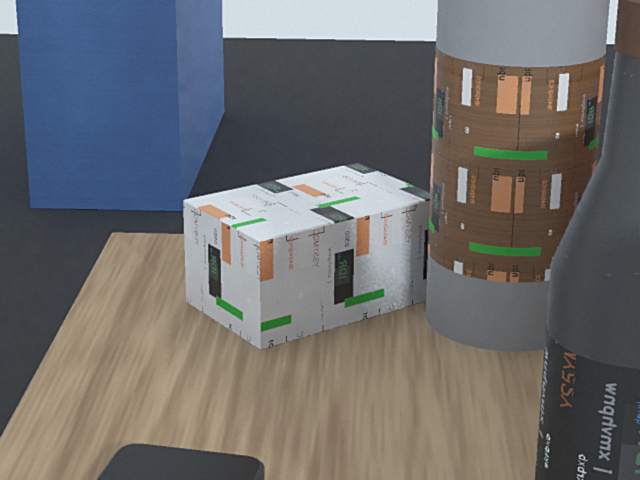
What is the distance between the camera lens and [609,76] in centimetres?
444.3

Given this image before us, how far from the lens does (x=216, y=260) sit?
734mm

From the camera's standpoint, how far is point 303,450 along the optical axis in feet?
2.02

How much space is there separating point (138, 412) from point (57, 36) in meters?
2.48

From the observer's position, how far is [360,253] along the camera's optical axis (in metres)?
0.74

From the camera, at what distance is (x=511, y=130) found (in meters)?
0.67

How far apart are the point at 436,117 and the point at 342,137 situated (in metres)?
3.05

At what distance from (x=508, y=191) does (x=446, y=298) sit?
75mm

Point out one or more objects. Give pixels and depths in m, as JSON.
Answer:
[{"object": "box", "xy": [306, 252], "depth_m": 0.713}]

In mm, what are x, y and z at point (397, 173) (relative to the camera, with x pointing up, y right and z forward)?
(171, 199, 3450)

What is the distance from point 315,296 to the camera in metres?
0.73

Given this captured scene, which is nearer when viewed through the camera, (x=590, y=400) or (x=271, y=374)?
(x=590, y=400)

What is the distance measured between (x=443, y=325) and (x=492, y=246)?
0.196ft

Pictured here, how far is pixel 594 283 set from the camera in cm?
43.7

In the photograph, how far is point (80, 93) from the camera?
3066 millimetres

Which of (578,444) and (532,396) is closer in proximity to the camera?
(578,444)

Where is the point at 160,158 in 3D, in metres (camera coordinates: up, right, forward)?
(0.189, -0.370, 3.113)

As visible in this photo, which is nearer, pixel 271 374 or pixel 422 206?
pixel 271 374
